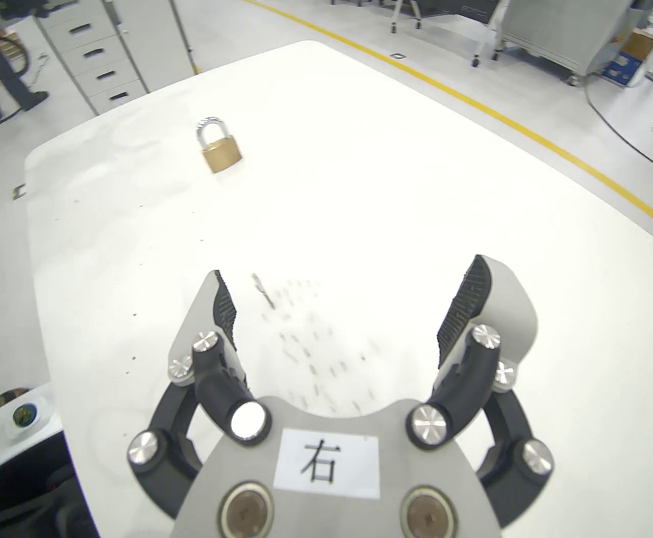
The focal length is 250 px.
Depth to the surface at (127,225), please. Tell me briefly.

About 0.276 m.

the depth at the key located at (262,290)? Tell me briefly.

Around 0.230 m.

Which would the camera see as farther away: the surface at (128,66) or the surface at (127,210)? Tell me briefly.

The surface at (128,66) is the farther one.

Find the distance between the surface at (268,225) and the camera. Tell me briefly.

I'd estimate 0.272 m.

how far the surface at (405,244) from the key located at (262,290)
Tell me briefly.

Approximately 0.151 m.

Kindly provide the distance between the surface at (128,66) and the surface at (127,210). Tell me briefly.

1.821 m

